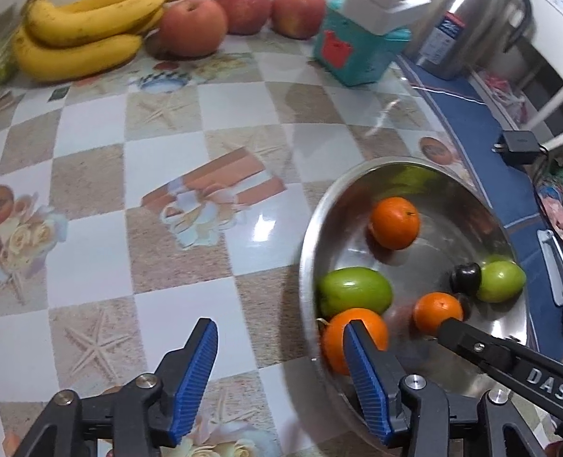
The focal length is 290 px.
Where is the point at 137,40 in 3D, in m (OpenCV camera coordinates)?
(-0.146, -0.197, 0.231)

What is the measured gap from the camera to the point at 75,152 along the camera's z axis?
191 millimetres

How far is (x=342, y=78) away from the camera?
0.965ft

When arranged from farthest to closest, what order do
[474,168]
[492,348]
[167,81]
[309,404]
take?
[474,168] → [167,81] → [309,404] → [492,348]

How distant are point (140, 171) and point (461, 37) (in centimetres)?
47.5

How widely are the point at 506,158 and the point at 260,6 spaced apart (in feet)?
1.31

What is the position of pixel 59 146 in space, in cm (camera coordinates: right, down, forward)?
(-18.6, -7.3, 18.9)

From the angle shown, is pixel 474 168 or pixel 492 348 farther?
pixel 474 168

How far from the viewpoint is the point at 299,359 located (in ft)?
0.57

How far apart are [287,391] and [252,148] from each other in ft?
0.59

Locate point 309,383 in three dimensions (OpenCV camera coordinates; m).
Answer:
(0.018, 0.098, 0.167)

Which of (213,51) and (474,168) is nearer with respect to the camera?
(213,51)

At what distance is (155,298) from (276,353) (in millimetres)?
84

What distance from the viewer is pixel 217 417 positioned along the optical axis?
14.6 cm

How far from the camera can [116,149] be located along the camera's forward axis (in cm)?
20.1

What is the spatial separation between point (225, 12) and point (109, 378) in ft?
1.21

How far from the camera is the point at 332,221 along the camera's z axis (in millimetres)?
191

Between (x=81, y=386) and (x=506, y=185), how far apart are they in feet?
1.65

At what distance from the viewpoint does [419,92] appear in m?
0.35

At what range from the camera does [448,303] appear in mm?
177

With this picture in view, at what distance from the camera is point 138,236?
0.593 ft

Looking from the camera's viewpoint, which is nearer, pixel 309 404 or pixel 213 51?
pixel 309 404

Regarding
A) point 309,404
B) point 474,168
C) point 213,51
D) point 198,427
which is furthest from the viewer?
point 474,168
